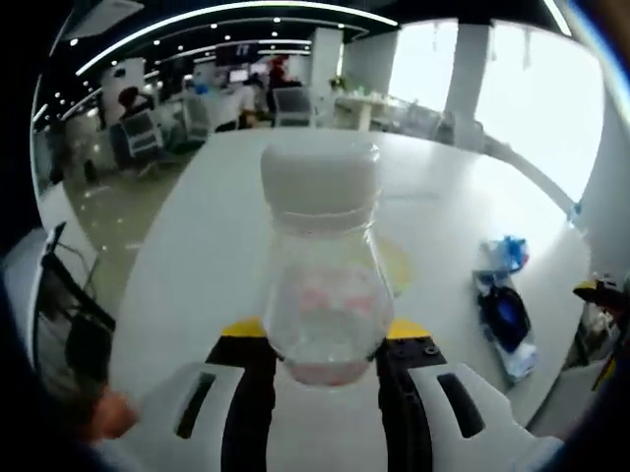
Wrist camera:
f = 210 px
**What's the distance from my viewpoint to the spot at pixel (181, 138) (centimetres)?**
I'd estimate 215.0 centimetres.

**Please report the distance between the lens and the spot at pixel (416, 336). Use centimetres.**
Close to 7.9 centimetres.

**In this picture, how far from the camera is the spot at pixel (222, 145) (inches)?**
Around 26.3 inches.

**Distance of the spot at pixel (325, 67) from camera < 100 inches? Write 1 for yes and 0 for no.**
0

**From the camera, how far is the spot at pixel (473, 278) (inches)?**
Estimated at 11.5 inches.

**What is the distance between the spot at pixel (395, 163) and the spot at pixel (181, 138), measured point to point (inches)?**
111.5 inches or so.

